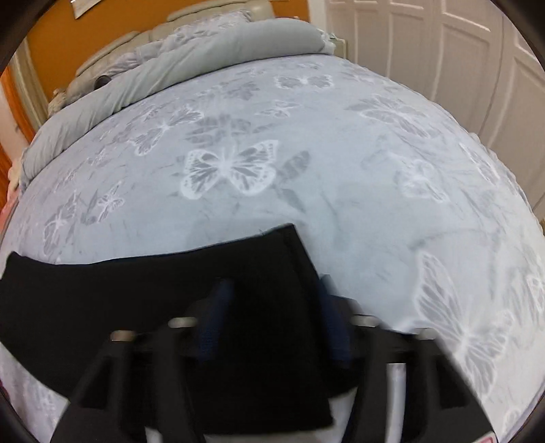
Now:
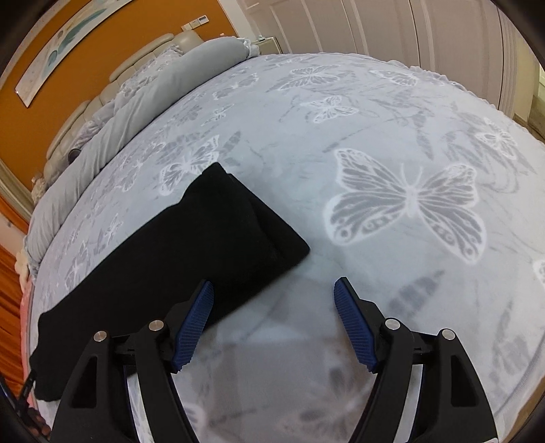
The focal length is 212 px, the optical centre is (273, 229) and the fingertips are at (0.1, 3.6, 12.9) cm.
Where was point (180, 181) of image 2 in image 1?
[213, 188]
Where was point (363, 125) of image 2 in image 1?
[451, 226]
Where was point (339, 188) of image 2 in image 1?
[413, 311]
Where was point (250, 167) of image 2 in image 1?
[319, 224]
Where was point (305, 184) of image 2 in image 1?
[381, 288]
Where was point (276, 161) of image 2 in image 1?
[354, 233]
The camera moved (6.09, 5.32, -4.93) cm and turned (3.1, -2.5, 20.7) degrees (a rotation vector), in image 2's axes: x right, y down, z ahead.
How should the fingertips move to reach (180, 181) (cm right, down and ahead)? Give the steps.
Match in image 1: (213, 188)
Lens distortion: too large to triangulate
Estimated depth ≈ 24.7 cm
Right of the camera ≈ -11.8 cm
Down from the camera ≈ -6.1 cm
Offset = (right, down, depth) - fingertips = (-11.8, -6.1, 24.7) - (0.1, 3.6, 12.9) = (-11.9, -9.7, 11.8) cm
Between the fingers? no
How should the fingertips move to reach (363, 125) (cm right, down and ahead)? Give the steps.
Match in image 1: (451, 226)
Lens distortion: too large to triangulate
Estimated depth ≈ 17.9 cm
Right of the camera ≈ 9.0 cm
Down from the camera ≈ -10.4 cm
Offset = (right, down, depth) - fingertips = (9.0, -10.4, 17.9) - (0.1, 3.6, 12.9) = (8.9, -14.0, 5.0) cm
Between the fingers? no
